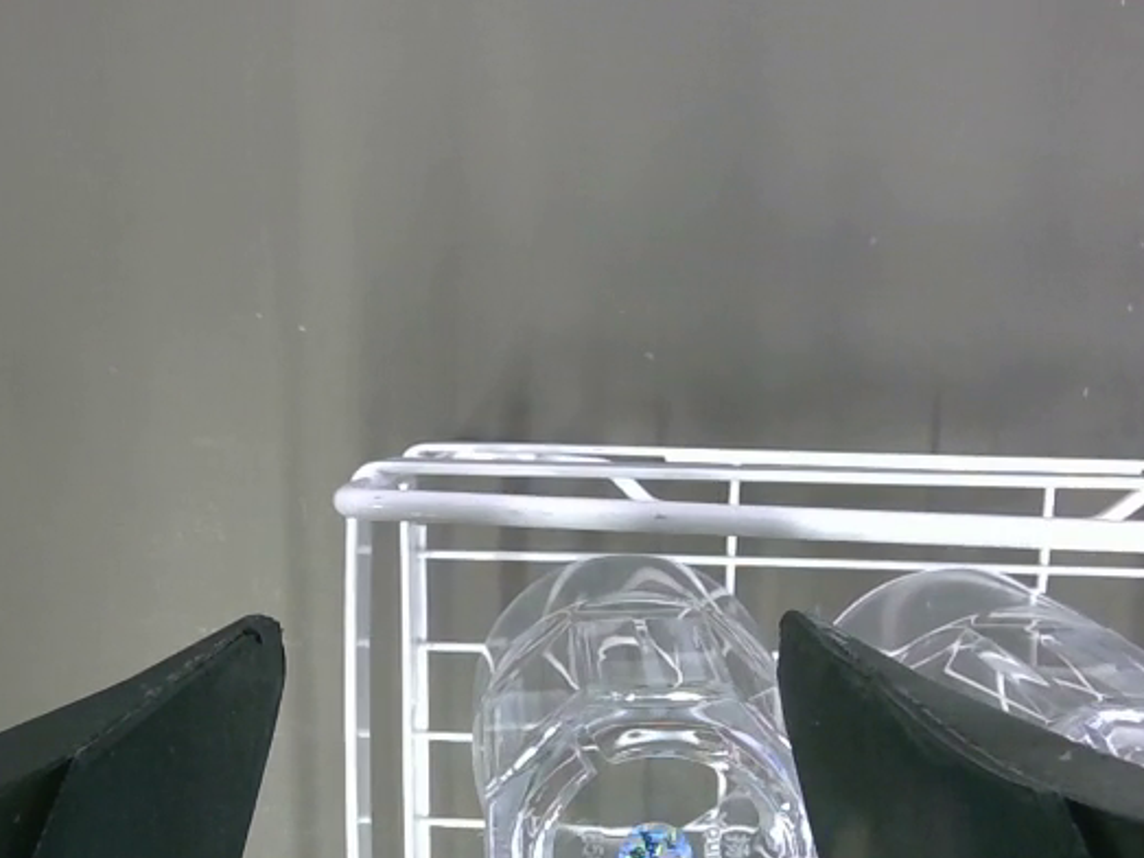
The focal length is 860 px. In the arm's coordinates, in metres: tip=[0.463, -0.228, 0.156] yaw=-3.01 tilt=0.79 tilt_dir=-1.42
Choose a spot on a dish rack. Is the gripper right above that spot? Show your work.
Dish rack: pixel (532, 506)
Going straight down, the gripper lands at: (540, 552)
Gap right in the picture ≈ 0.001 m
Gap up in the picture ≈ 0.023 m
Picture right, in the arm's axes = (cos(yaw), sin(yaw)) = (cos(-3.01), sin(-3.01)) = (-0.991, -0.131)
Picture up, in the arm's axes = (-sin(yaw), cos(yaw)) = (0.131, -0.991)
Move = gap right × picture right + gap up × picture up = 0.001 × (-0.991, -0.131) + 0.023 × (0.131, -0.991) = (0.002, -0.023) m
Goal = tip + move = (0.463, -0.228) + (0.002, -0.023) = (0.465, -0.251) m
Length of the move = √(0.002² + (-0.023)²) = 0.023 m
Lined up (within 0.02 m)? 0.023 ≥ 0.02, so no
